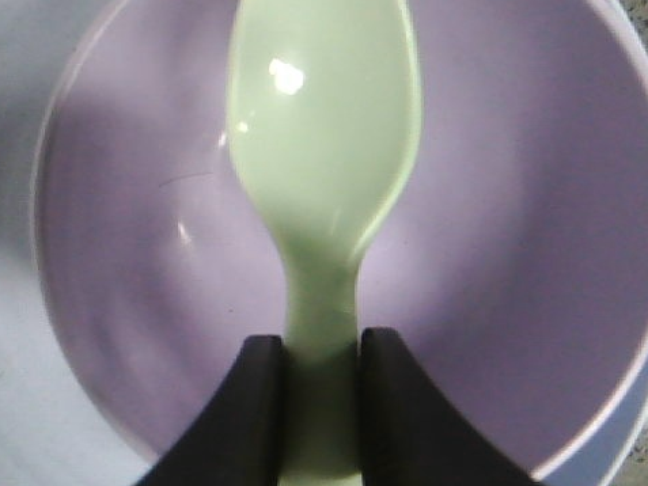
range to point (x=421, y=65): 181 mm
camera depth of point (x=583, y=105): 166 mm
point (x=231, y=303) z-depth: 190 mm
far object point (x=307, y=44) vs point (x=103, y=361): point (x=103, y=361)
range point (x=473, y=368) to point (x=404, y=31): 97 mm
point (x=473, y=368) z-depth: 181 mm
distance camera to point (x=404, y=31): 121 mm
